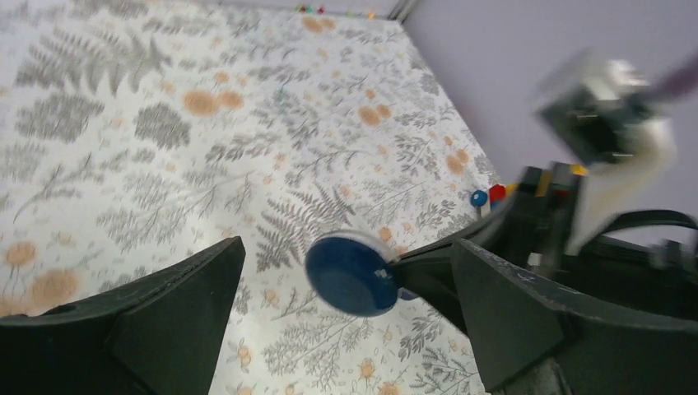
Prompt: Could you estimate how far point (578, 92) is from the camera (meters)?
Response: around 0.125 m

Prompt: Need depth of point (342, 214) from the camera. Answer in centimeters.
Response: around 46.6 cm

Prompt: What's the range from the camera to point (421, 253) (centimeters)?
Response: around 23.4 cm

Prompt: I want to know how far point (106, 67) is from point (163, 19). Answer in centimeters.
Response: around 12.0 cm

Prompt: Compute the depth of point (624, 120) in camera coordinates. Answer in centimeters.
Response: around 12.2 cm

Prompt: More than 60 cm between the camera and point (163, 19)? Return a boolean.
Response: false

